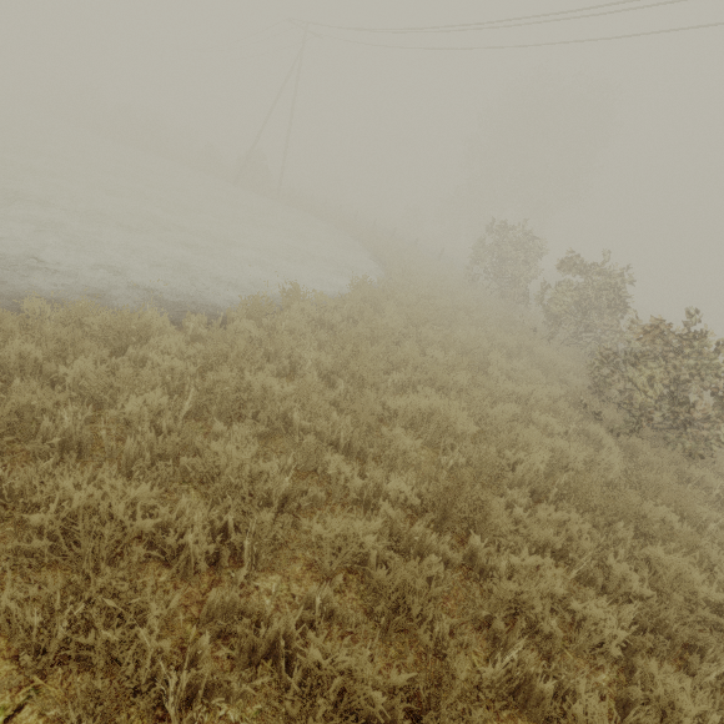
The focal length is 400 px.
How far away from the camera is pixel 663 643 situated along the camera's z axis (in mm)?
3555

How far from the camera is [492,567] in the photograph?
3676 mm

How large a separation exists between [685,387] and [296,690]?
871 cm

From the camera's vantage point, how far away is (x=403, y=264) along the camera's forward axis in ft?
58.1

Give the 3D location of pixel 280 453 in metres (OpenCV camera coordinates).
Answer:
(-0.92, 1.03, 4.51)

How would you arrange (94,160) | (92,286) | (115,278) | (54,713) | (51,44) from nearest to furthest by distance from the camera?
(54,713) → (92,286) → (115,278) → (94,160) → (51,44)

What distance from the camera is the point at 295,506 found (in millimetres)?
3739

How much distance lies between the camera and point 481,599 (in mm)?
3179

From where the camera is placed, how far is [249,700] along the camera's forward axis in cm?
240

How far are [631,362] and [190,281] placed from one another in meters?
9.31

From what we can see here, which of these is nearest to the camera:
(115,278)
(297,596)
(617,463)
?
(297,596)

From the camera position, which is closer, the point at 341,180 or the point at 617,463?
the point at 617,463

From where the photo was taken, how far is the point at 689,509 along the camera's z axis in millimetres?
5215

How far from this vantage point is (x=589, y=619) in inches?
130

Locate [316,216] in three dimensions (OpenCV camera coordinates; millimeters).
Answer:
(-3599, -11504, 31659)

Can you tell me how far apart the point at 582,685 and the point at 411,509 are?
2.04 metres

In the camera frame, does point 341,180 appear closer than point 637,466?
No

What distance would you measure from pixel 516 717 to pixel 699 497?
15.9ft

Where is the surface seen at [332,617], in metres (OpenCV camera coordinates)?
(-0.21, 1.88, 2.94)

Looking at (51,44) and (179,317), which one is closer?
(179,317)

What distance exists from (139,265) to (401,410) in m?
7.18
